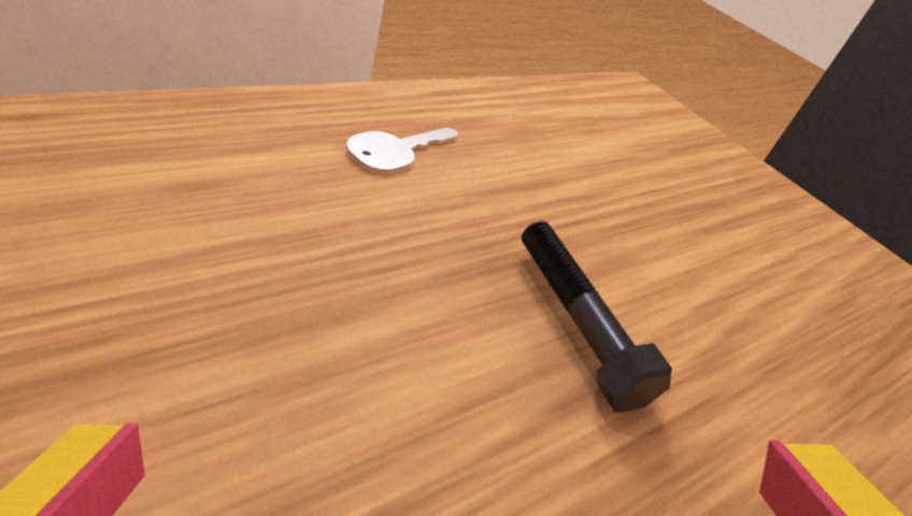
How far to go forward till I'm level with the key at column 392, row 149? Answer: Around 16.0 centimetres to go.
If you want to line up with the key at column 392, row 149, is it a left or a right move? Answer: Left!
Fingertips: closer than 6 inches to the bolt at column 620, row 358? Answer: yes
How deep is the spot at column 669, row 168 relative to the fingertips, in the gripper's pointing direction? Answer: 21.9 centimetres more.
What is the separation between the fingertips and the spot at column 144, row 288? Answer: approx 11.0 centimetres
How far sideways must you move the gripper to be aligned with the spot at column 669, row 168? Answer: 10.7 centimetres right, more or less.
